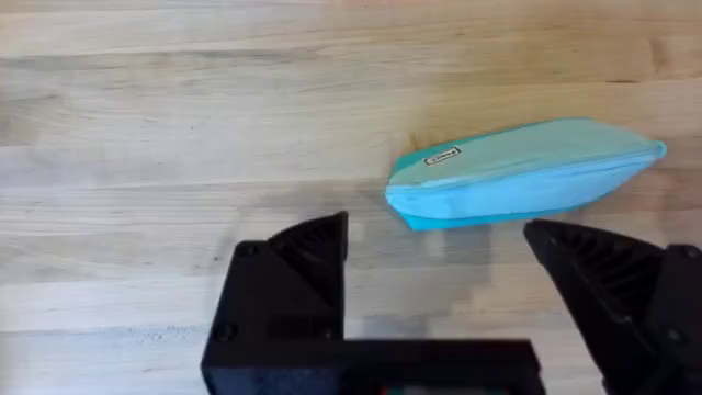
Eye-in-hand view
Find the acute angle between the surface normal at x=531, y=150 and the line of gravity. 53°
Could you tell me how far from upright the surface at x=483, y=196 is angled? 24°
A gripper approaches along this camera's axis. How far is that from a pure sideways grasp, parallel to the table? 86°
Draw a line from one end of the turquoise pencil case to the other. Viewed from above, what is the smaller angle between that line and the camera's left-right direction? 12°
